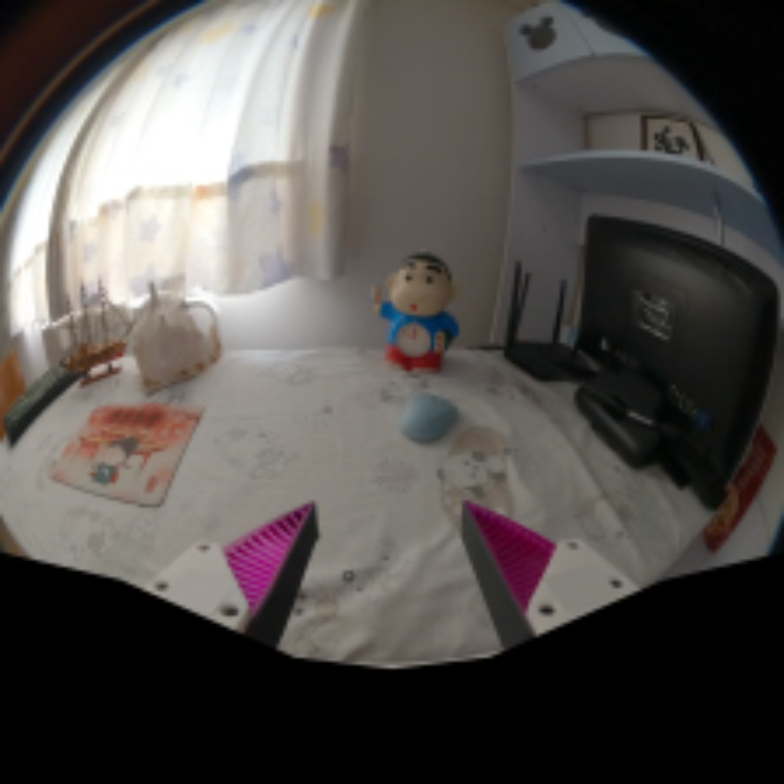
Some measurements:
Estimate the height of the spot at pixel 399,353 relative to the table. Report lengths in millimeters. 31 millimeters
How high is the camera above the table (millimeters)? 250 millimeters
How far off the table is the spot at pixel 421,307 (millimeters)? 130 millimeters
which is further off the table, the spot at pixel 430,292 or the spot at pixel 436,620 the spot at pixel 430,292
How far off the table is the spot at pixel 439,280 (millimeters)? 177 millimeters
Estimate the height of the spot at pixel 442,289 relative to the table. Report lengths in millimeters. 162 millimeters
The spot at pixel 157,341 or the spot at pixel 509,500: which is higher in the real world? the spot at pixel 157,341
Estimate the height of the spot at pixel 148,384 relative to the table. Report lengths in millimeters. 17 millimeters
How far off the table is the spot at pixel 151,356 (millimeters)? 65 millimeters
